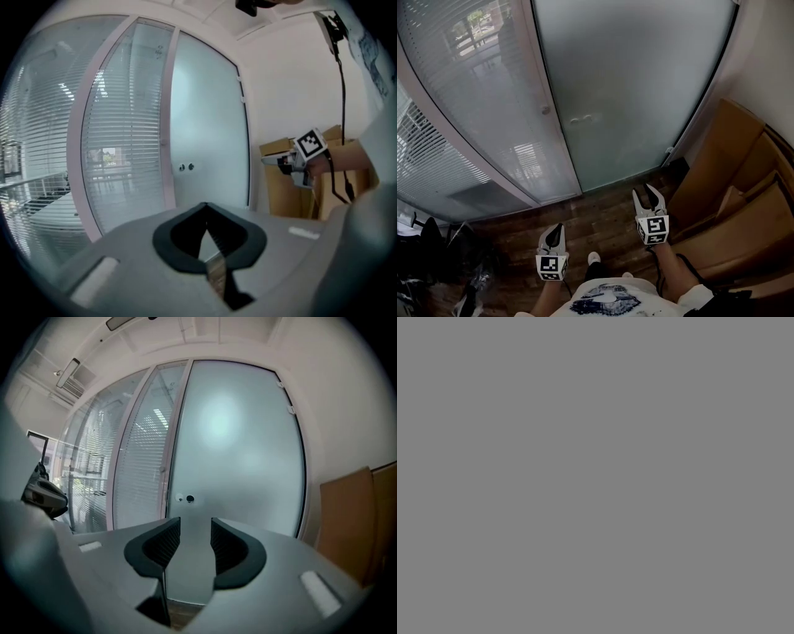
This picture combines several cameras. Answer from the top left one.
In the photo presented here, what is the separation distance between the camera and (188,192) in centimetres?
54.6

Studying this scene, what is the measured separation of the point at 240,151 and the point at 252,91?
894mm

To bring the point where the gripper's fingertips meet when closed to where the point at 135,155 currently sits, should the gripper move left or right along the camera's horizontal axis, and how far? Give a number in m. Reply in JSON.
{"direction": "left", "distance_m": 0.306}

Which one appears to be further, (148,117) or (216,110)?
(216,110)

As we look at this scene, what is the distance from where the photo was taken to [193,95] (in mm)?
565

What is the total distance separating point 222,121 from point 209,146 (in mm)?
253

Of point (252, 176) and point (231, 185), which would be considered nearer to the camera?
point (231, 185)

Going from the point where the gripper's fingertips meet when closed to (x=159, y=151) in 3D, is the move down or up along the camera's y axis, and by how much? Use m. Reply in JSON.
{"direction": "up", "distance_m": 0.078}

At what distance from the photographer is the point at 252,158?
96.3 centimetres

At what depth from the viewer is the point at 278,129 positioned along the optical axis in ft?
2.696

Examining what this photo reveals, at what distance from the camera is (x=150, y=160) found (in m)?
0.408

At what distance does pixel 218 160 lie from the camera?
68.9cm

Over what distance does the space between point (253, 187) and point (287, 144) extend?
606mm

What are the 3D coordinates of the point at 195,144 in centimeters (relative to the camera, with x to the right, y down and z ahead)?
(-3.7, -8.1, 57.6)

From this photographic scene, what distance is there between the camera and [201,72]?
23.63 inches

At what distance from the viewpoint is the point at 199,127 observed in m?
0.593

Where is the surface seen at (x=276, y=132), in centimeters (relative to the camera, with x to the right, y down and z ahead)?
(81.8, -27.3, 84.7)

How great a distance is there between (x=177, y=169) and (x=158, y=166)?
0.111 metres

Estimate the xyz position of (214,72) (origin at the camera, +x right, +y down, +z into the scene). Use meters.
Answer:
(0.124, -0.798, 0.692)

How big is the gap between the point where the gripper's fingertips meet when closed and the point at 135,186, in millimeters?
412

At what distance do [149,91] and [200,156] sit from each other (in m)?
0.478

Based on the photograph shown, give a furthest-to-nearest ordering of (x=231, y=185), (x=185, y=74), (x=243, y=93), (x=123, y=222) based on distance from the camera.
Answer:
1. (x=243, y=93)
2. (x=231, y=185)
3. (x=185, y=74)
4. (x=123, y=222)

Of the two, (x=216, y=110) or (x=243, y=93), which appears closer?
(x=216, y=110)

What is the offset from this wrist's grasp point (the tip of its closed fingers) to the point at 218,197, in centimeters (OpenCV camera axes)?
(12.1, 26.9, 58.3)

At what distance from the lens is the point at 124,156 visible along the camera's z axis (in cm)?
34.2

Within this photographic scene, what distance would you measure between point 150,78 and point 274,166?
44.14 inches

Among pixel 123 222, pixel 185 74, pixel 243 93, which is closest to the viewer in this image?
pixel 123 222
